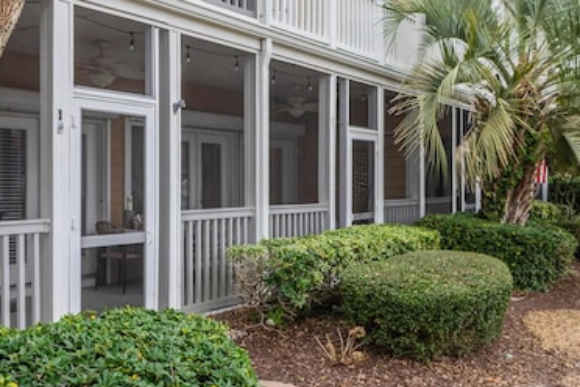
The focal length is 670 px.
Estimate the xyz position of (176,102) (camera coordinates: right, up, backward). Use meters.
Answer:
(-0.99, 0.80, -5.75)

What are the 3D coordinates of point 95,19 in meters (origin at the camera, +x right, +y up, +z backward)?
(-1.73, 1.56, -5.74)

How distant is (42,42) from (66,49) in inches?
6.8

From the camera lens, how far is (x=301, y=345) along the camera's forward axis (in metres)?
5.66

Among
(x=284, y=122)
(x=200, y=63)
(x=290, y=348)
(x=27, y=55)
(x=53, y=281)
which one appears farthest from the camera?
(x=284, y=122)

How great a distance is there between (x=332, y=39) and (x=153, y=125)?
3.30 meters

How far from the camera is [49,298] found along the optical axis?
15.3 feet

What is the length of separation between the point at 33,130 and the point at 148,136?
2090 mm

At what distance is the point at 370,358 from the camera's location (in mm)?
5391

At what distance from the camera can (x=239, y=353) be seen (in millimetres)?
2941

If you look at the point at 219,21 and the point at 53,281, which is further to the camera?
the point at 219,21

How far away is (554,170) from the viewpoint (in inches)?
403

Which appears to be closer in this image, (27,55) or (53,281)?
(53,281)

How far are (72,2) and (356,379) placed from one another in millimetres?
3453

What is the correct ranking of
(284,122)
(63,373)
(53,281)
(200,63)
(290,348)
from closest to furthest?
(63,373) < (53,281) < (290,348) < (200,63) < (284,122)

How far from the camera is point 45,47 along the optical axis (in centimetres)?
464

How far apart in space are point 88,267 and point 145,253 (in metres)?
0.50

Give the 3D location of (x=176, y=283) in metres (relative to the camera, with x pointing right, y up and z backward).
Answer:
(-1.00, -0.79, -5.83)

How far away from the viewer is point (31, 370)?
2423 mm

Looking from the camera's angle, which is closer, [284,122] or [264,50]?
[264,50]

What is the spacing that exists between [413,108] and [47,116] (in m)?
5.40

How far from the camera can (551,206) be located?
12.1 m

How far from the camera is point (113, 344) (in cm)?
274
